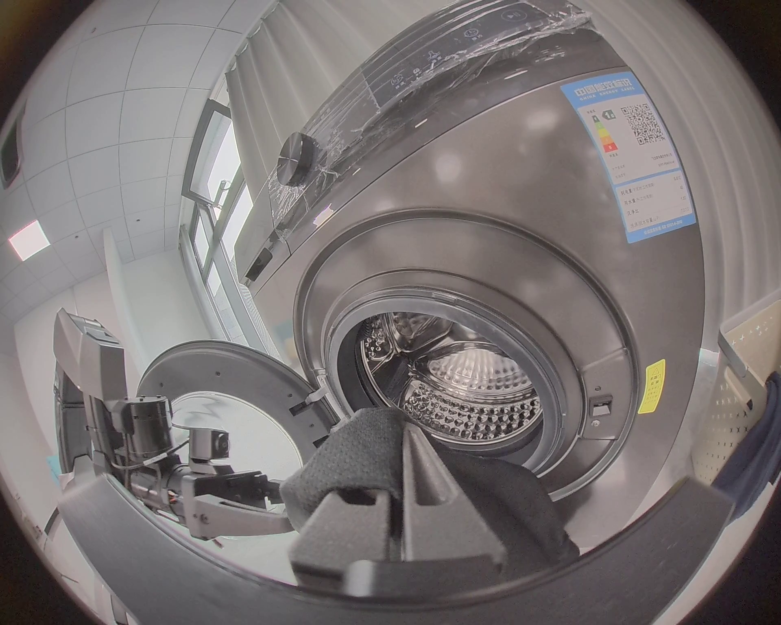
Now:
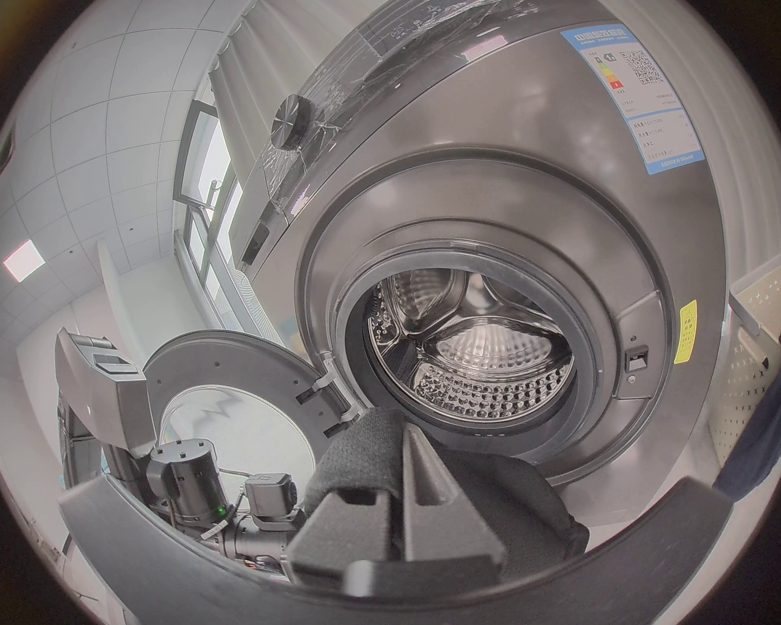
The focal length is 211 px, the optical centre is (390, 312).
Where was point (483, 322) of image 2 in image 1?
[474, 346]
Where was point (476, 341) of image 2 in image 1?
[466, 362]
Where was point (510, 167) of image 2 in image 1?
[491, 231]
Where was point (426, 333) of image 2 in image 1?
[418, 351]
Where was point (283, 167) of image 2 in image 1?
[287, 201]
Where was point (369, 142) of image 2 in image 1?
[365, 193]
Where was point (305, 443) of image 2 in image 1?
[295, 451]
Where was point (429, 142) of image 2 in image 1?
[418, 200]
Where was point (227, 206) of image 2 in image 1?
[235, 206]
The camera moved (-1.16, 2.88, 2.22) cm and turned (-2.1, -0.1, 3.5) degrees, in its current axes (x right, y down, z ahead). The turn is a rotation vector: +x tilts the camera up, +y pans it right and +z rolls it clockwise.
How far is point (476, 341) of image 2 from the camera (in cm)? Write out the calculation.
Match in image 1: (466, 362)
Lens distortion: small
Corrected for the turn = (466, 362) rotated by (2.1, 0.1, -3.5) degrees = (468, 349)
Shift in x = 468 − 476 = -8 px, too small to triangulate
Depth by eye ≈ 51.0 cm
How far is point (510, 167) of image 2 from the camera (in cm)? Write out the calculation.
Match in image 1: (491, 231)
Lens distortion: too large to triangulate
Depth by eye ≈ 11.0 cm
